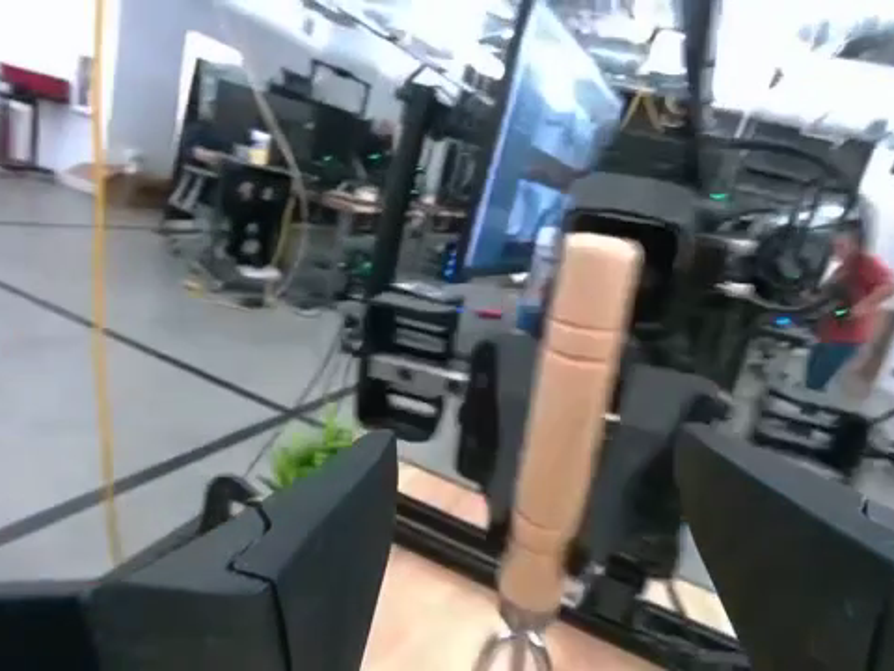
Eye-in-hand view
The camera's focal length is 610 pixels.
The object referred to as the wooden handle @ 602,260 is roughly 0.090 m long.
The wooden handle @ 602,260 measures 0.017 m across.
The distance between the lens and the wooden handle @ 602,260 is 0.128 m.
